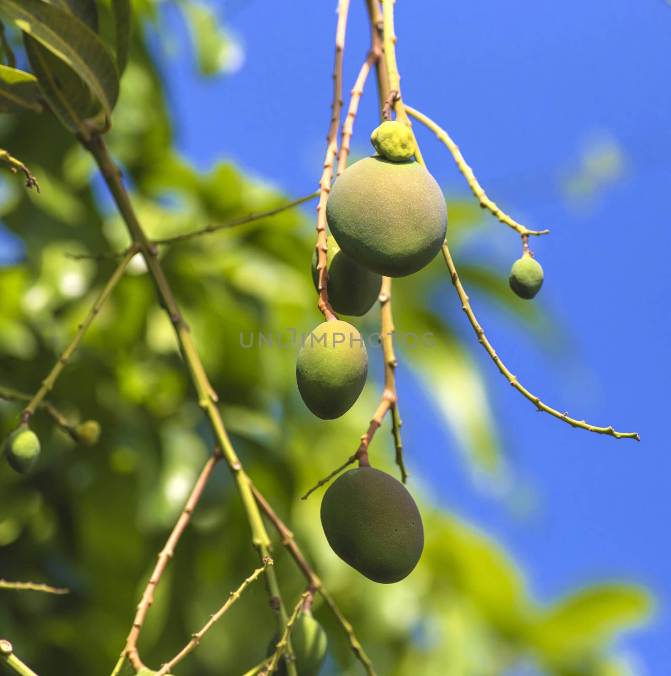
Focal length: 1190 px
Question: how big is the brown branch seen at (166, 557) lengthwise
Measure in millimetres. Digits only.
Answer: 120

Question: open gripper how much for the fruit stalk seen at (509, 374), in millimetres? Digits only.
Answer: 3

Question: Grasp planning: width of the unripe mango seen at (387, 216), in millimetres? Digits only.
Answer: 58

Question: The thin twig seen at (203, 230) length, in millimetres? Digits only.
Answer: 163

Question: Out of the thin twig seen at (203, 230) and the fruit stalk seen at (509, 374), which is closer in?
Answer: fruit stalk

